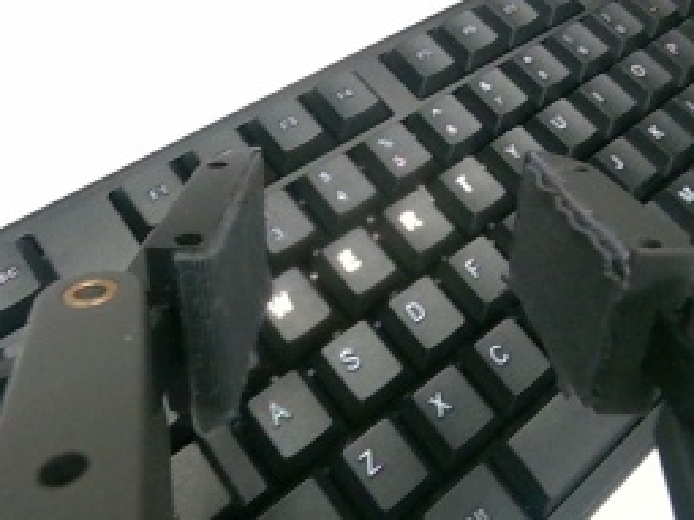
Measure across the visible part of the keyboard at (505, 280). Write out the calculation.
Actual size ≈ 13.5 cm
Endpoints: (386, 38), (609, 492)
Size in pixels = √((609 − 386)² + (492 − 38)²) = 506 px
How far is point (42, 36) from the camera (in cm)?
18.1
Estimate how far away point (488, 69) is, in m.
0.177
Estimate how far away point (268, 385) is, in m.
0.126
